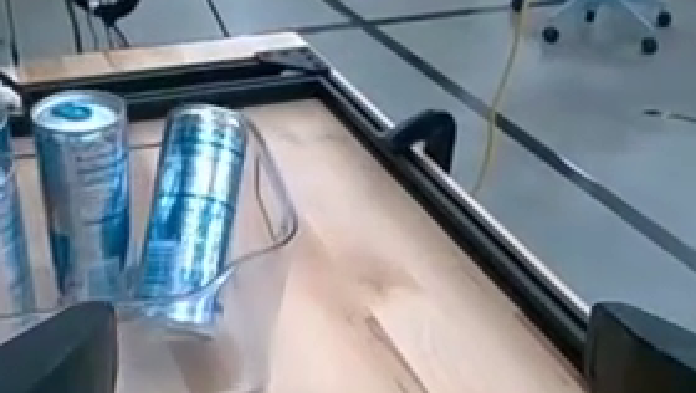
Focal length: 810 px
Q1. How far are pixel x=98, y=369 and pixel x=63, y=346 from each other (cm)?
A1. 1.0

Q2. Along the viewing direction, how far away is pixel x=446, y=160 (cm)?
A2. 73.2

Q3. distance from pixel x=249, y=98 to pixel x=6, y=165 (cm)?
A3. 40.4

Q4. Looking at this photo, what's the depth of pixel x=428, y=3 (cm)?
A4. 397.2

